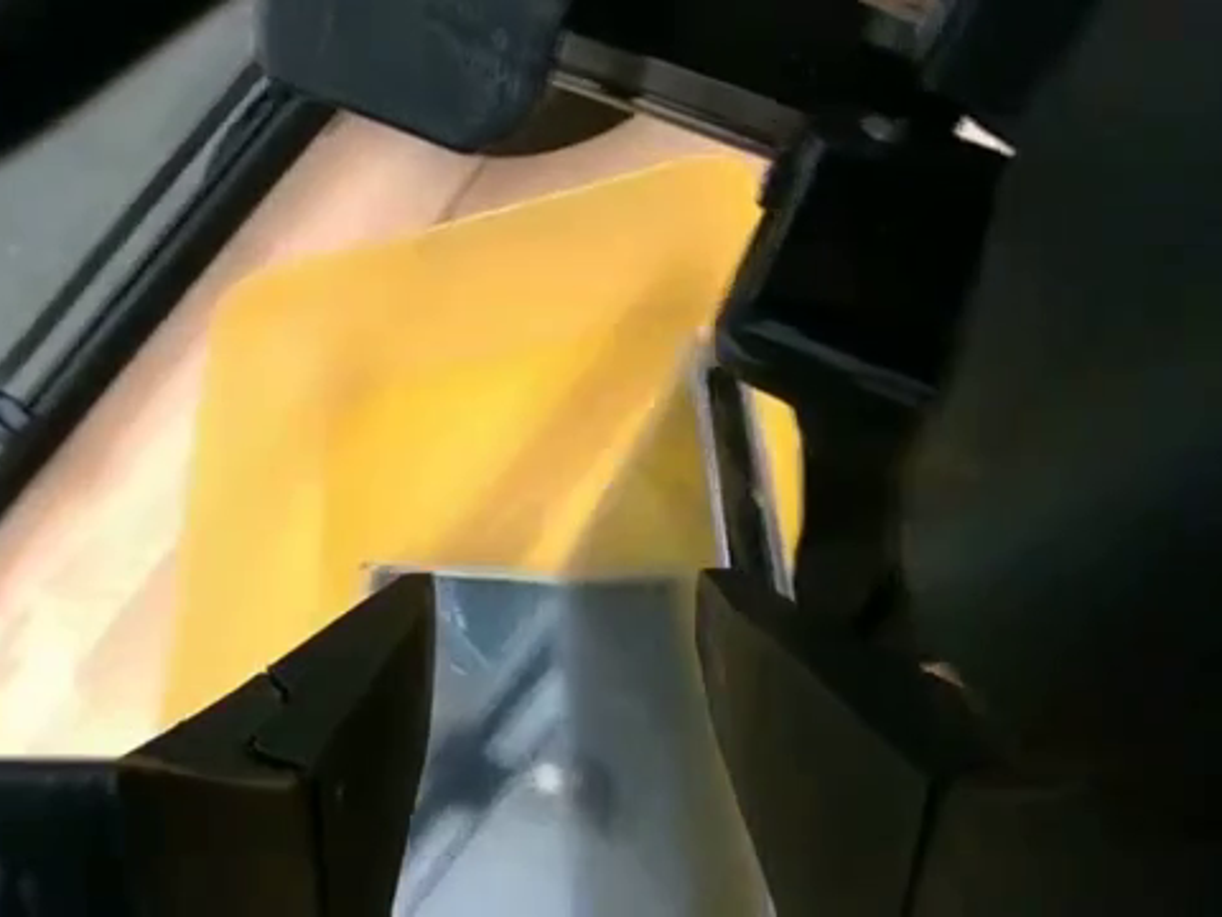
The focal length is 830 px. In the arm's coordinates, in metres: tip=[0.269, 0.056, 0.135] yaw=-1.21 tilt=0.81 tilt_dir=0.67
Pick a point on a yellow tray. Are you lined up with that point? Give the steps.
Yellow tray: at (439, 383)
Where the gripper would land if lowered vertically: (690, 728)
Offset right in the image: about -0.081 m
Offset up in the image: about 0.127 m
Image right, in the arm's axes = (cos(yaw), sin(yaw)) = (cos(-1.21), sin(-1.21)) = (0.353, -0.936)
Image up, in the arm's axes = (-sin(yaw), cos(yaw)) = (0.936, 0.353)
Move = offset right * image right + offset up * image up = -0.081 * (0.353, -0.936) + 0.127 * (0.936, 0.353) = (0.090, 0.121) m
Target = tip + move = (0.269, 0.056) + (0.090, 0.121) = (0.359, 0.177) m
Length of the move = sqrt(0.090^2 + 0.121^2) = 0.151 m
Lined up (within 0.02 m)? 0.151 >= 0.02, so no
